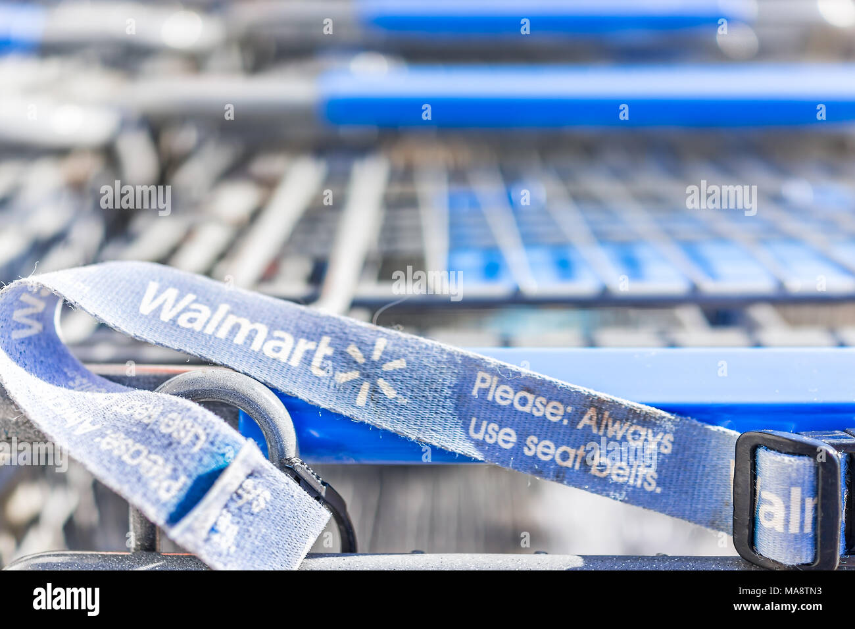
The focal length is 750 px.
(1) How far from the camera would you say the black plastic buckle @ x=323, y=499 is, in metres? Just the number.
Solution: 0.203
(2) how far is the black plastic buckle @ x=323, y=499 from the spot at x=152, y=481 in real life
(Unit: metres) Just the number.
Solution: 0.044
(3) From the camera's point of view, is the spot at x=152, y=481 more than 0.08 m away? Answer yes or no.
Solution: Yes.
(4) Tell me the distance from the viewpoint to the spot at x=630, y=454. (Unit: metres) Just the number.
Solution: 0.207
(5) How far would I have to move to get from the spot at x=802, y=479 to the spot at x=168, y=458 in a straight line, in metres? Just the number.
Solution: 0.160
